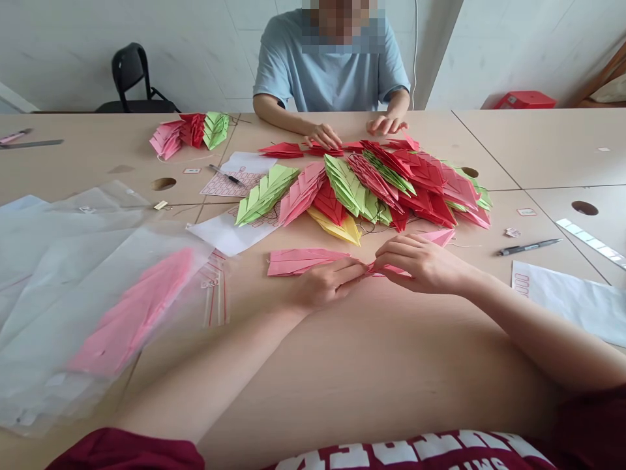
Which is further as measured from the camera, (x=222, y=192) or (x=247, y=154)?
(x=247, y=154)

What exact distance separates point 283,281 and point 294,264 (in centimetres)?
3.9

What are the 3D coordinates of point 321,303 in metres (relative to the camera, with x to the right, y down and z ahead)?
(0.013, 0.118, 0.269)

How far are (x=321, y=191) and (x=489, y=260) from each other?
1.164ft

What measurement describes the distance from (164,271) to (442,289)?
40.4 cm

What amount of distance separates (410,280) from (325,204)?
235 millimetres

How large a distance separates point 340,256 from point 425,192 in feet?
0.701

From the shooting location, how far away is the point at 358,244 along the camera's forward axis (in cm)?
34.7

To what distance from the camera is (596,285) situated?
0.256 metres

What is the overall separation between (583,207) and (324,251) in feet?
1.940

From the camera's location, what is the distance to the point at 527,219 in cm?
34.6

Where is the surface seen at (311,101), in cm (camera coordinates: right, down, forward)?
(-0.2, -59.6, 71.1)

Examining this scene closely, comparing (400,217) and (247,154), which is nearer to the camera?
(400,217)

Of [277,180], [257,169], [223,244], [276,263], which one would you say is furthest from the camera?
[257,169]

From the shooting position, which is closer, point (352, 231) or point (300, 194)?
point (352, 231)

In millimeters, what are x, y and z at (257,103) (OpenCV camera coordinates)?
(-152, -503, 641)

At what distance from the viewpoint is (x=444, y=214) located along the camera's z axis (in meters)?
0.336

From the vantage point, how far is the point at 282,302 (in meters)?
0.285

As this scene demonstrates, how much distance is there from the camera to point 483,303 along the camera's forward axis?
210 mm

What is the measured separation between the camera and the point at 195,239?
1.339 ft

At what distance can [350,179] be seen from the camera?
39.7 cm

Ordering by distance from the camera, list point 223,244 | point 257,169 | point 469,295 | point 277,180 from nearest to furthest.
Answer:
point 469,295 → point 223,244 → point 277,180 → point 257,169

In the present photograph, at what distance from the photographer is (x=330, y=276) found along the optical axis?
0.828 feet
